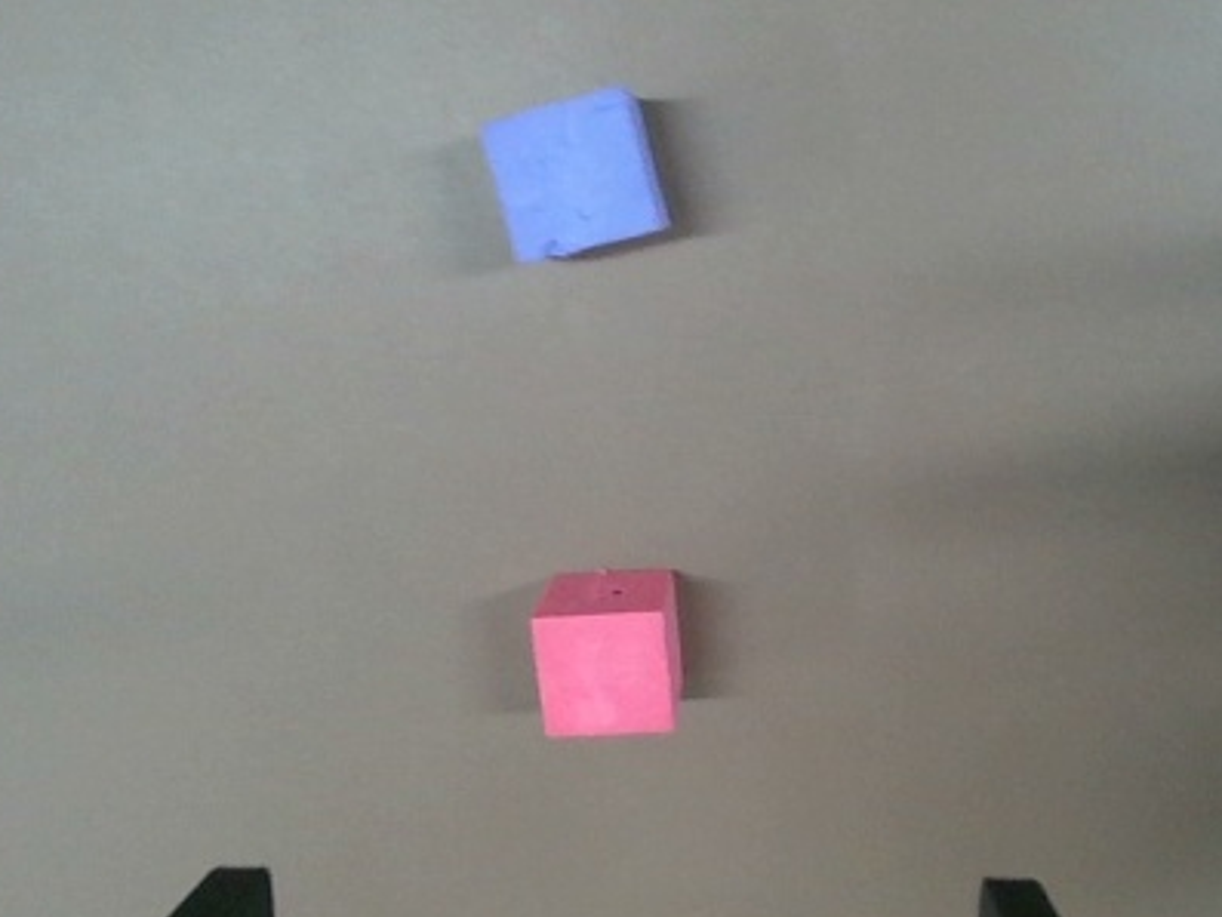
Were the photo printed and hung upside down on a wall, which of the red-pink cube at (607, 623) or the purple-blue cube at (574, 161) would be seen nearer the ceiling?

the red-pink cube

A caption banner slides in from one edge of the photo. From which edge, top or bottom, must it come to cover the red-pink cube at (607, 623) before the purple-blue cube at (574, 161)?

bottom

